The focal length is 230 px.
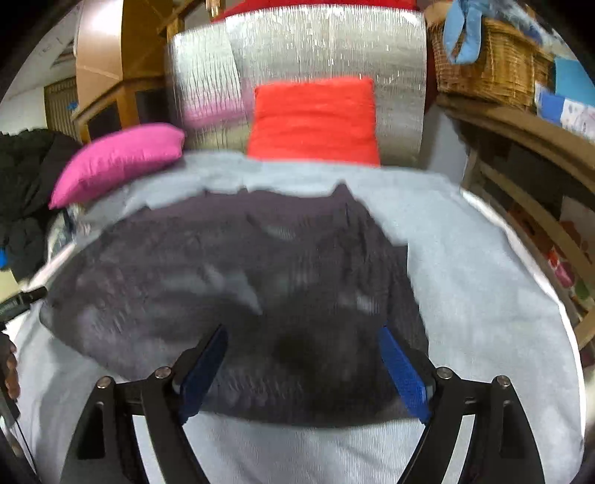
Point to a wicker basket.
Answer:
[487, 63]

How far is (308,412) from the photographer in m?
0.13

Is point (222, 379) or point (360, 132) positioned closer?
point (222, 379)

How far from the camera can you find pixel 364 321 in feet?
0.54

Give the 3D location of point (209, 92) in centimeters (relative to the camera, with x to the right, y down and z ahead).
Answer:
(-33.6, -61.4, 62.6)

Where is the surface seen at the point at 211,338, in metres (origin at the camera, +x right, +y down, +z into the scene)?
(-0.040, 0.035, 0.093)

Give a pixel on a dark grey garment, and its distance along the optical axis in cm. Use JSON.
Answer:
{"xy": [242, 268], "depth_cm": 20.7}

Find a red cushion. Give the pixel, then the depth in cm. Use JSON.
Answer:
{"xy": [316, 119], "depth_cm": 55.4}

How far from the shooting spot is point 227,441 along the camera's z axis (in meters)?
0.12

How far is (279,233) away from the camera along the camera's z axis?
0.801 ft

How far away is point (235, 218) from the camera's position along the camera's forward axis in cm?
27.6

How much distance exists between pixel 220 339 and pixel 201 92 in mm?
904

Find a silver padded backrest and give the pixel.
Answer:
[327, 45]

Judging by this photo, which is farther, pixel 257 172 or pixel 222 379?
pixel 257 172

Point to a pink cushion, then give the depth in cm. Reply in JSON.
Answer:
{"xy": [119, 160], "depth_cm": 34.8}

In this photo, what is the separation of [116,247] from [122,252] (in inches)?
1.23

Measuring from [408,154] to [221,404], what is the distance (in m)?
0.84

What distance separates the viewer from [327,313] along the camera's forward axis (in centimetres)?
17.3

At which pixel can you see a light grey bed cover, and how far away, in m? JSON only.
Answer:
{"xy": [483, 279], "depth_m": 0.228}

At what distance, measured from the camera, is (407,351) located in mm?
83

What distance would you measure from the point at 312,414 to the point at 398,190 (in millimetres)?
417

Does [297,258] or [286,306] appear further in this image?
[297,258]

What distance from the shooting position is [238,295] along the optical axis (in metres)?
0.18
